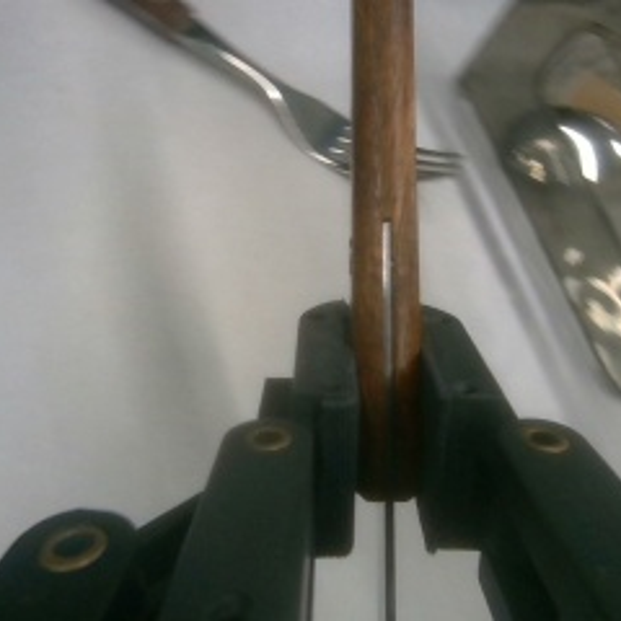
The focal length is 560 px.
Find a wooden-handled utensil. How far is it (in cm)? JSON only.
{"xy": [381, 156], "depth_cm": 8.9}
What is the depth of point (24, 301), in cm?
14.3
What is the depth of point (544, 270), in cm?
21.5
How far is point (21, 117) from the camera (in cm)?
16.2
